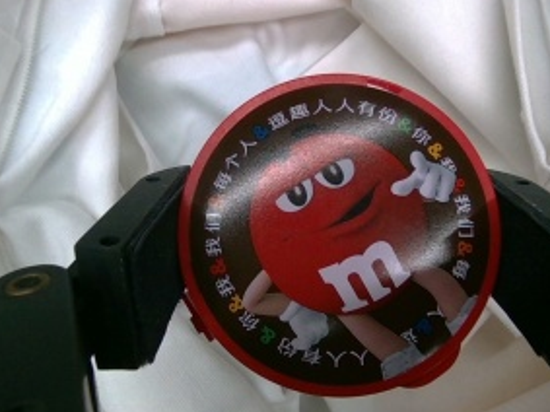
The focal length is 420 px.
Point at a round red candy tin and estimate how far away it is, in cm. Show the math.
Pixel: (341, 216)
Edges: (339, 74), (339, 395)
Apparent span = 395 − 74 = 321 px
Physical span ≈ 6.0 cm
Distance from the camera = focal length × physical span ÷ apparent span = 420 × 6.0 ÷ 321 = 7.9 cm
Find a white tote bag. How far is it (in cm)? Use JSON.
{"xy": [88, 65], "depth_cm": 16.4}
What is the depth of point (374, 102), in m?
0.082
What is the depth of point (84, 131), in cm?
16.7
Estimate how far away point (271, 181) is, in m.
0.081
